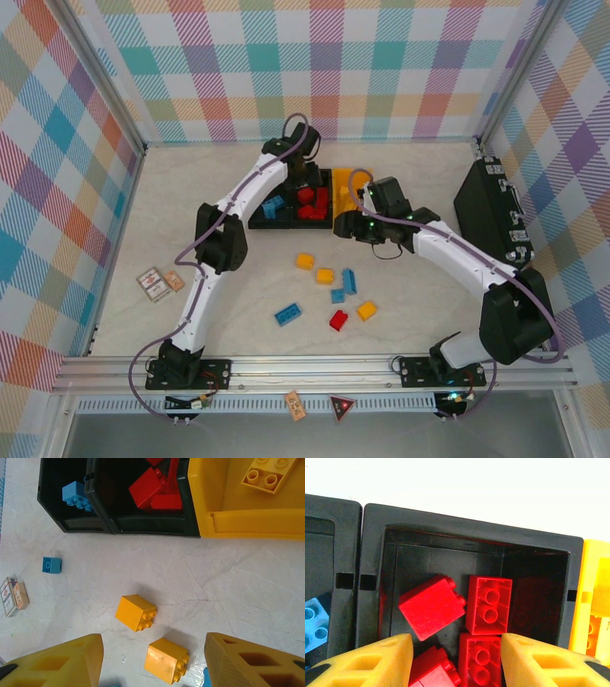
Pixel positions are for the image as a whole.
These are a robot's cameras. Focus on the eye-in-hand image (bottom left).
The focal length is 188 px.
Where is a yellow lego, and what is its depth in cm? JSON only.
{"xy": [167, 660], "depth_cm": 20.7}
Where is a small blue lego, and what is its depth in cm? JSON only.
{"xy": [51, 565], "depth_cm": 35.8}
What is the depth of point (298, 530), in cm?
14.3
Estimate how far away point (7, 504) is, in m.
0.53
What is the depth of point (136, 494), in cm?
23.1
